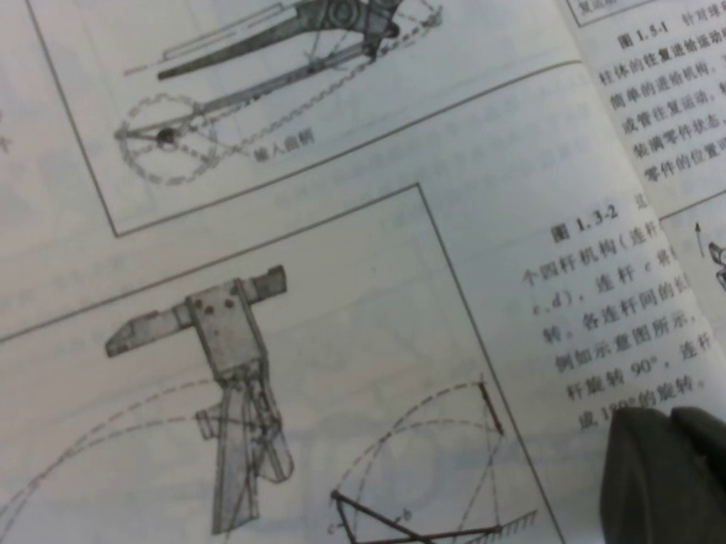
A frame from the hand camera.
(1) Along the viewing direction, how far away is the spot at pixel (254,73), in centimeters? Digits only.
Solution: 13.0
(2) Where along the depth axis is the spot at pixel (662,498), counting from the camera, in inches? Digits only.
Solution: 3.3
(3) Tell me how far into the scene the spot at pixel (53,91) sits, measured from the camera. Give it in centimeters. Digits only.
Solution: 12.8
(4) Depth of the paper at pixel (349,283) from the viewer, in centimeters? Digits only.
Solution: 12.8
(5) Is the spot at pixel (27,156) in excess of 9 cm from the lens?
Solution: yes
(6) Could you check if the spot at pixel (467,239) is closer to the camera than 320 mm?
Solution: yes
